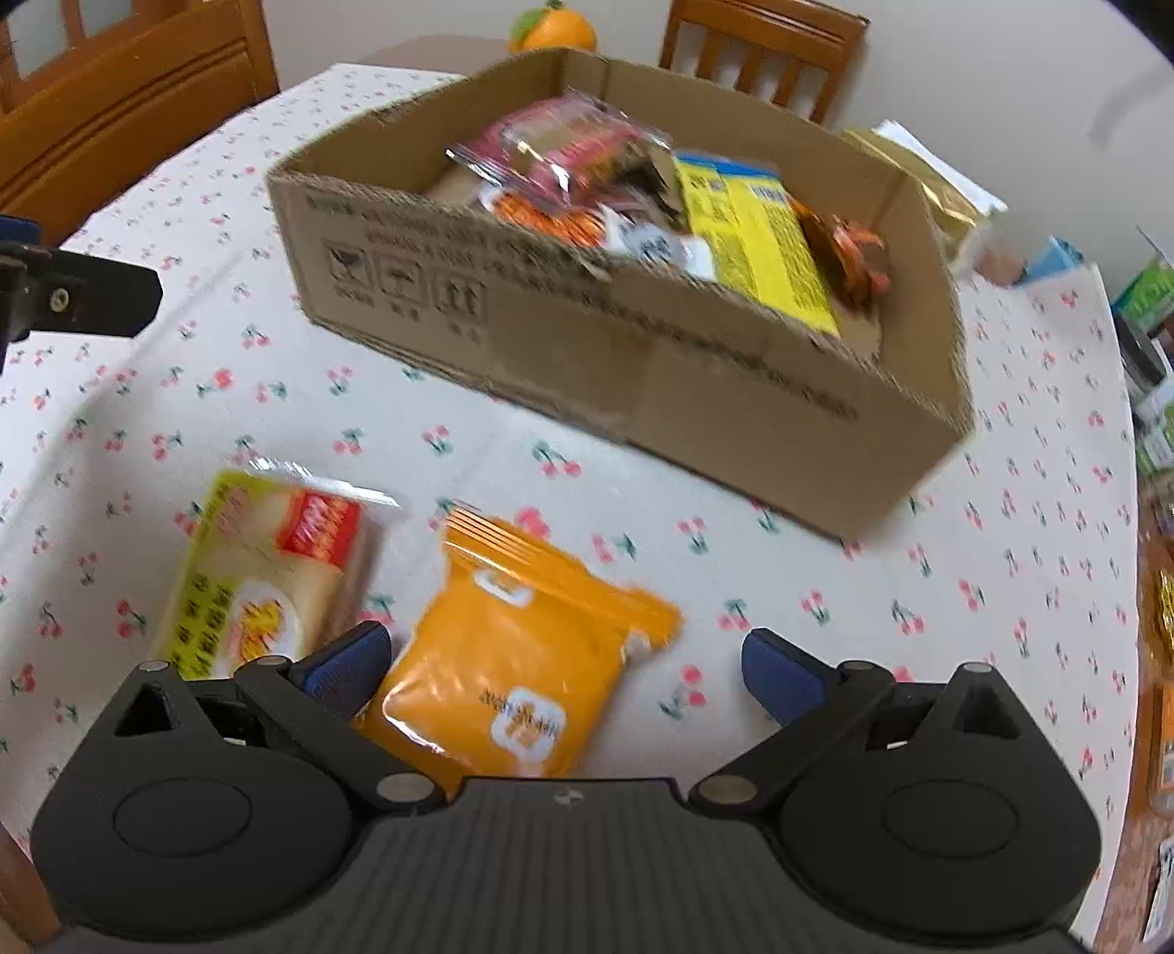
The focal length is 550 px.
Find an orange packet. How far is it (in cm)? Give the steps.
Pixel: (511, 667)
Opposite edges: (416, 629), (599, 718)
Span in pixels = sqrt((599 - 416)^2 + (718 - 629)^2) = 203 px
Physical span: about 5.3 cm
Distance = focal length * physical span / span in pixels = 550 * 5.3 / 203 = 14.4 cm
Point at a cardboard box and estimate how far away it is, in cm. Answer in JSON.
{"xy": [662, 362], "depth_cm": 15.9}
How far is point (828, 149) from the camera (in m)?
0.265
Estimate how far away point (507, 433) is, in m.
0.201
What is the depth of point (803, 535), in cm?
19.6
